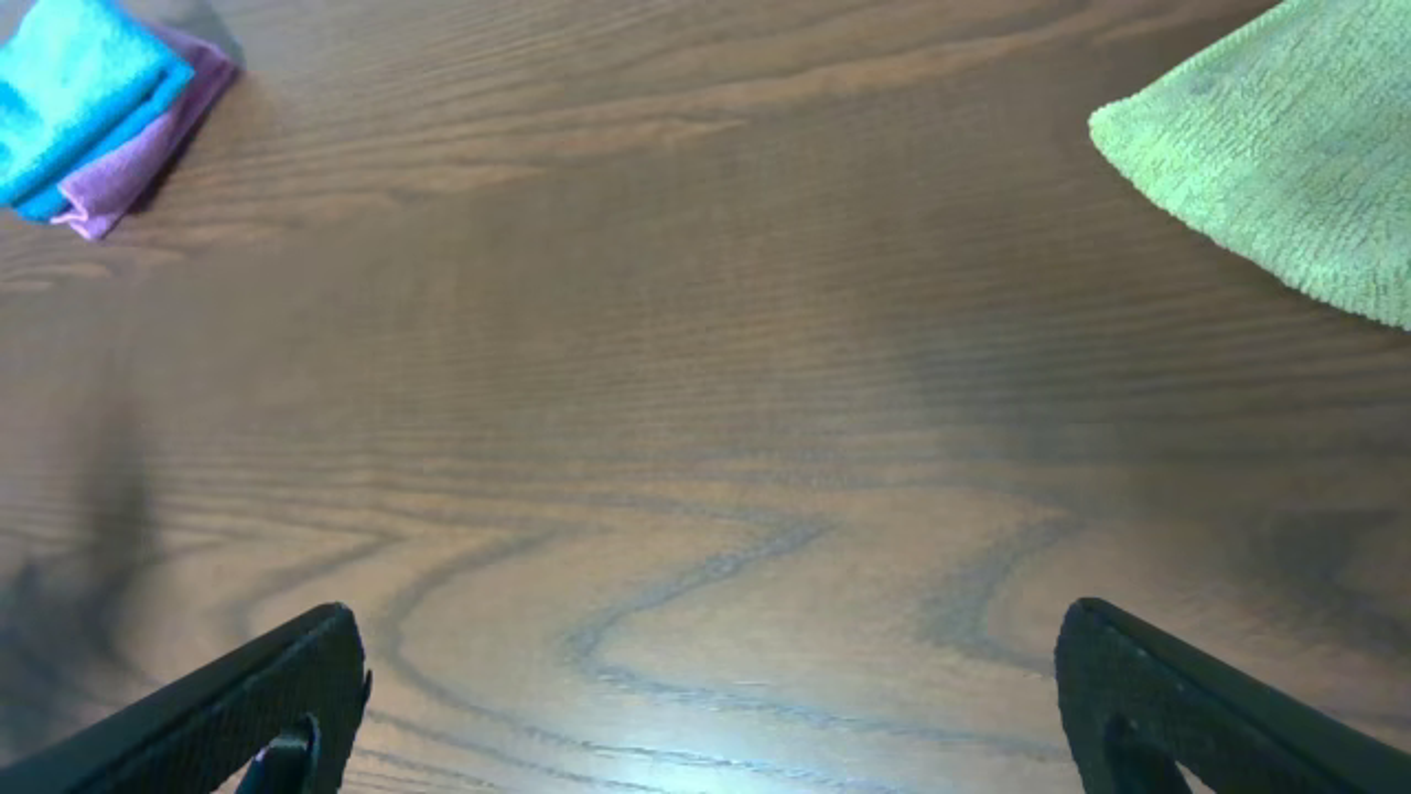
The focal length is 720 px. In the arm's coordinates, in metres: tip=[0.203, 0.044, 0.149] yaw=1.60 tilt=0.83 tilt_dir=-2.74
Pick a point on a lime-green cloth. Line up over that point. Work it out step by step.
Lime-green cloth: at (1257, 142)
Where the gripper would land: (881, 645)
Gap right in the picture ~ 0.130 m
Gap up in the picture ~ 0.149 m
Picture right, in the arm's axes = (cos(yaw), sin(yaw)) = (cos(1.60), sin(1.60)) = (-0.029, 1.000)
Picture up, in the arm's axes = (-sin(yaw), cos(yaw)) = (-1.000, -0.029)
Move = gap right * picture right + gap up * picture up = 0.130 * (-0.029, 1.000) + 0.149 * (-1.000, -0.029) = (-0.153, 0.126) m
Target = tip + move = (0.203, 0.044) + (-0.153, 0.126) = (0.050, 0.170) m
Distance to move = sqrt((-0.153)**2 + 0.126**2) = 0.198 m
Lined up to begin with (within 0.02 m)? 0.198 >= 0.02, so no
